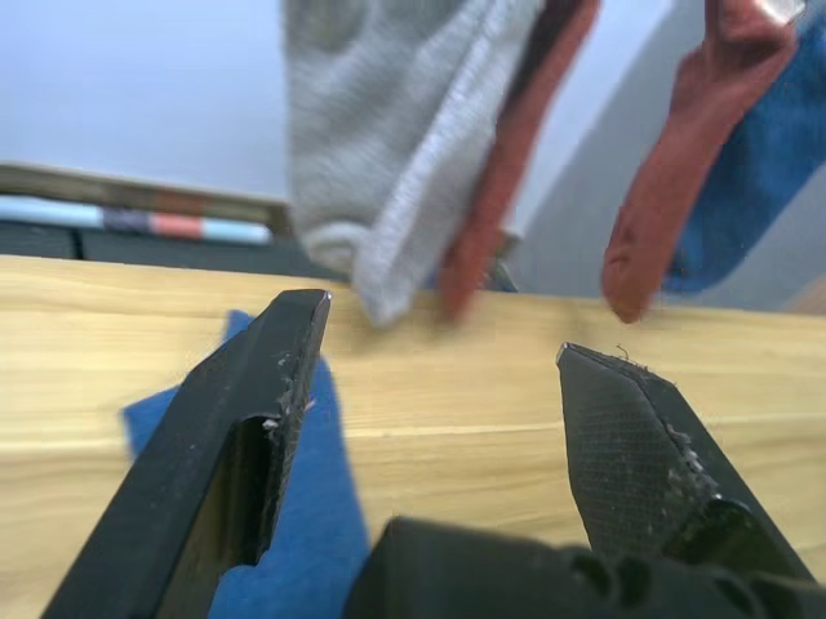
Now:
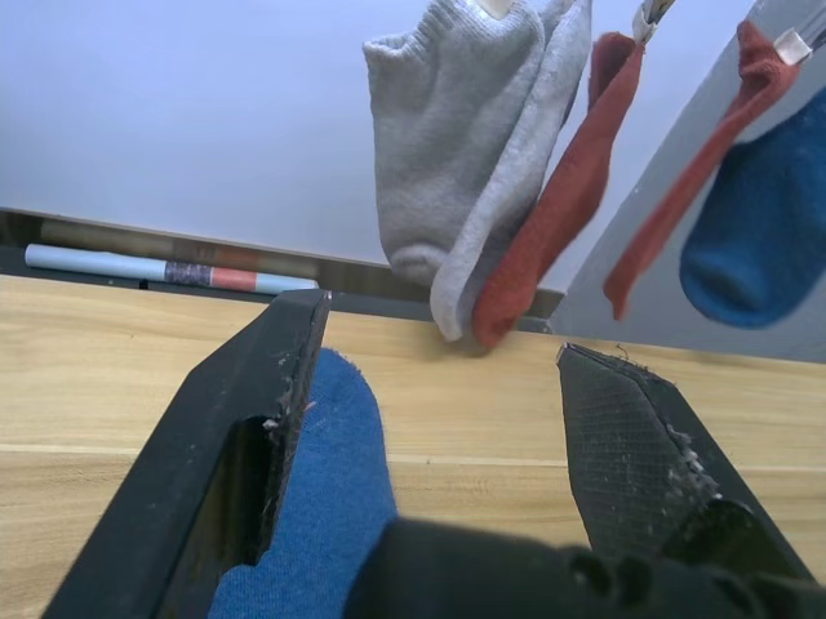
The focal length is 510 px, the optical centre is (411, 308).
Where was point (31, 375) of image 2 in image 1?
out of view
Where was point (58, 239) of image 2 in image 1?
out of view
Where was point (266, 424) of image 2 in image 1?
on the gripper
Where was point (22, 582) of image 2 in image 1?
out of view
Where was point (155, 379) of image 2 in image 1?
[85, 360]
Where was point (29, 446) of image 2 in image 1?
out of view
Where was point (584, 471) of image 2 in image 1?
on the gripper
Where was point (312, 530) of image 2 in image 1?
hidden
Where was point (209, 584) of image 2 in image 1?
on the gripper
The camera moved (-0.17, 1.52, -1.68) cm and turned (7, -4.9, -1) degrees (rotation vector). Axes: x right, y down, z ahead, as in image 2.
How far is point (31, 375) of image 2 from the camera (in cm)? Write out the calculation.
Match in image 1: out of view, so can't triangulate
Estimated depth ≈ 26.3 cm
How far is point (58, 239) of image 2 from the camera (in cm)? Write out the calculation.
Match in image 1: out of view, so can't triangulate
Estimated depth ≈ 94.2 cm
